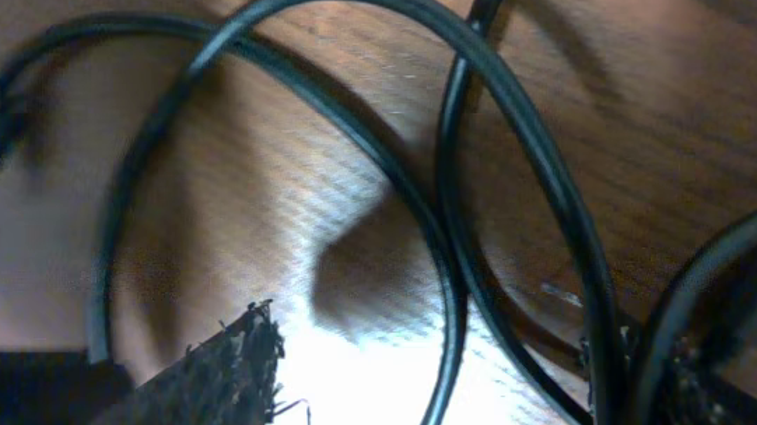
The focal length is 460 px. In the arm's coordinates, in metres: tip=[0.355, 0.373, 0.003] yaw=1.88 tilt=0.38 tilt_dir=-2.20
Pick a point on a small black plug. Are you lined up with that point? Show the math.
Small black plug: pixel (2, 122)
Going straight down, the gripper lands at: (432, 329)
Offset right in the picture ≈ -0.119 m
Offset up in the picture ≈ 0.047 m
Picture right, in the arm's axes = (cos(yaw), sin(yaw)) = (cos(1.88), sin(1.88)) = (-0.304, 0.953)
Picture up, in the arm's axes = (-sin(yaw), cos(yaw)) = (-0.953, -0.304)
Move = offset right · picture right + offset up · picture up = -0.119 · (-0.304, 0.953) + 0.047 · (-0.953, -0.304) = (-0.009, -0.128) m
Target = tip + move = (0.355, 0.373) + (-0.009, -0.128) = (0.346, 0.245) m
Length of the move = √((-0.009)² + (-0.128)²) = 0.128 m
Lined up (within 0.02 m)? 0.128 ≥ 0.02, so no
